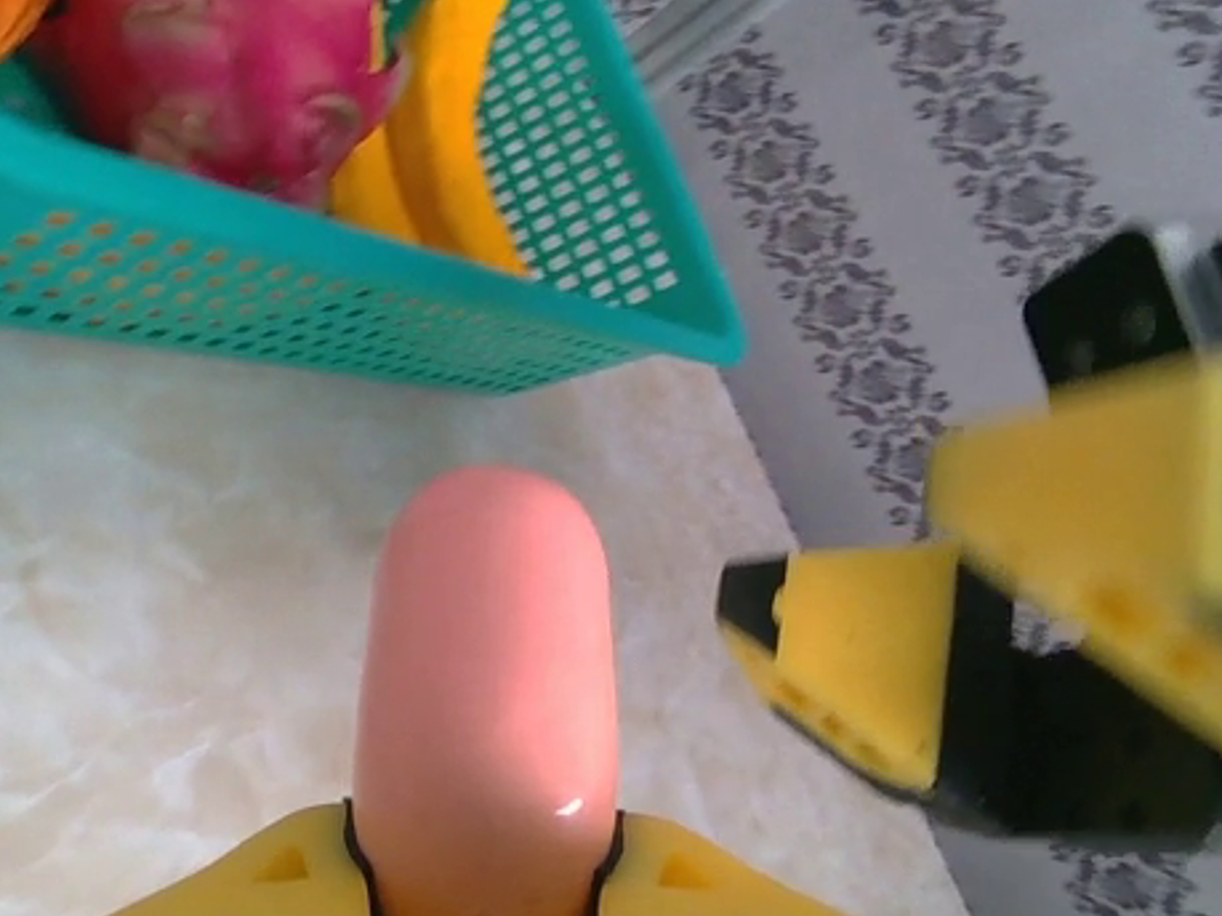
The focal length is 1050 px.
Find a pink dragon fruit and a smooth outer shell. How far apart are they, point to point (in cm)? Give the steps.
Pink dragon fruit: at (203, 49), depth: about 29.3 cm
Smooth outer shell: at (485, 754), depth: about 7.3 cm
Offset in the image plane: about 16.3 cm
Depth offset = 29.3 - 7.3 = 22.0 cm
Straight-line distance = sqrt(offset in the image plane^2 + depth offset^2) = sqrt(16.3^2 + 22.0^2) = 27.4 cm
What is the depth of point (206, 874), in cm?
7.8
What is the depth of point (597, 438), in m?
0.536
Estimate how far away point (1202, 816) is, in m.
0.184
